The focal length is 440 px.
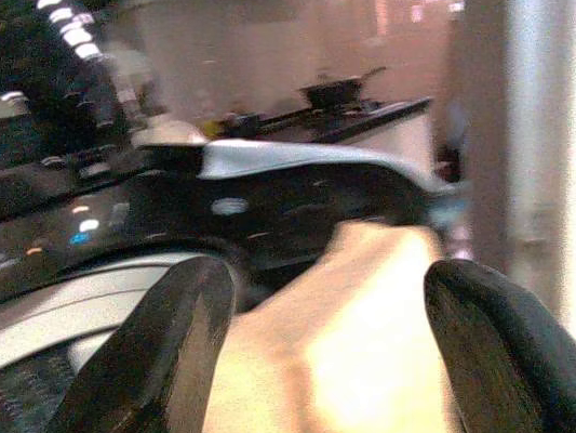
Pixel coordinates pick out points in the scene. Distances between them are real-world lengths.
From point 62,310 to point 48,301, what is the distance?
0.023 m

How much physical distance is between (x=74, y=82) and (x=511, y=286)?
508 mm

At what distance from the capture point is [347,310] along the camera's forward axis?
209mm

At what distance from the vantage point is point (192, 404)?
0.238ft

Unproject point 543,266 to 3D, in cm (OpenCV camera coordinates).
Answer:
(23.4, 4.6, 39.2)

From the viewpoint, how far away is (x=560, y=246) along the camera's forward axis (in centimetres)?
37.8

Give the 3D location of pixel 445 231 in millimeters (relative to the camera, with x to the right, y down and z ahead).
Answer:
(124, 12, 340)

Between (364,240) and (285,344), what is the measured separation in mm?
146

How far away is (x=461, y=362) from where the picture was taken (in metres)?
0.084

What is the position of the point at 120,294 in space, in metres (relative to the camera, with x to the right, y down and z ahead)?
(-0.212, 0.101, 0.556)

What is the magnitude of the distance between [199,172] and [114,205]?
0.115 metres

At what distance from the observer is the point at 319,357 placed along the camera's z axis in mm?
177

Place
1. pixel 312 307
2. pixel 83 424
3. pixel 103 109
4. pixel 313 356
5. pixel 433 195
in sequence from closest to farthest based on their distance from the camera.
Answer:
pixel 83 424 → pixel 313 356 → pixel 312 307 → pixel 433 195 → pixel 103 109

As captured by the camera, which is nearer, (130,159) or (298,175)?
(298,175)

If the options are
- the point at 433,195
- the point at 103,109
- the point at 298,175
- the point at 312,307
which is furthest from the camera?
the point at 103,109

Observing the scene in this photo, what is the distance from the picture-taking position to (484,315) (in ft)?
0.236

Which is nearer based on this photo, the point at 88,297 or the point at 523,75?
the point at 523,75

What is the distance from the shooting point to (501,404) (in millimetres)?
67

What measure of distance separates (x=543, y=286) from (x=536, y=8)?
23.7cm

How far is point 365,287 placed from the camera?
0.233m

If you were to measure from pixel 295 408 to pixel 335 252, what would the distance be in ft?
0.520

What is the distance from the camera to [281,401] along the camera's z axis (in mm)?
154
